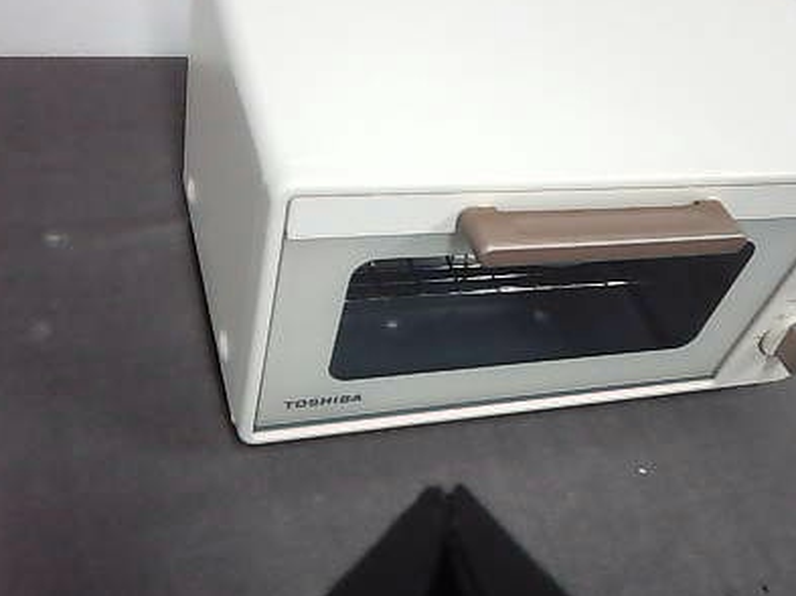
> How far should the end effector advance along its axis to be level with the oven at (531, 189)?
28.2 cm.
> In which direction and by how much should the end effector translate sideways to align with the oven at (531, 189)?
Right 3.6 cm.
